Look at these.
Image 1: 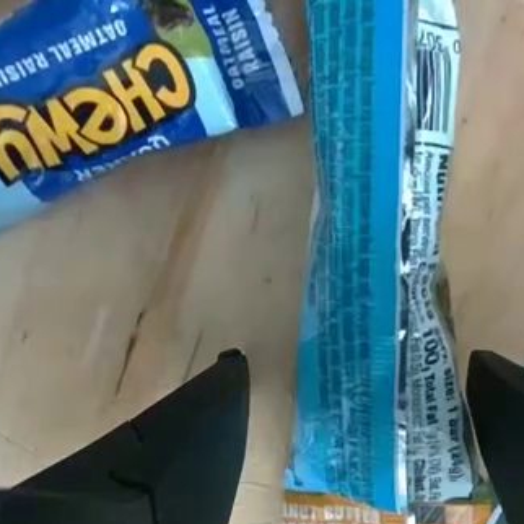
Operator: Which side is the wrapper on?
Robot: Left.
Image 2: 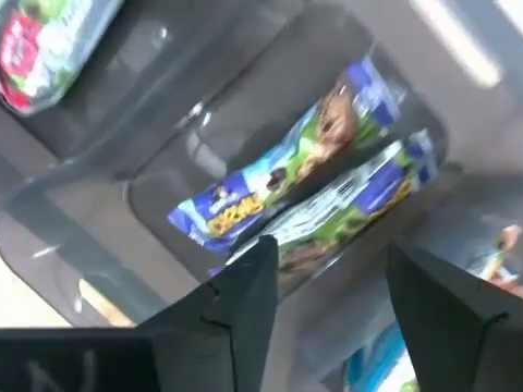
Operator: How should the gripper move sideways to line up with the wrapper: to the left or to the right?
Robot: Right.
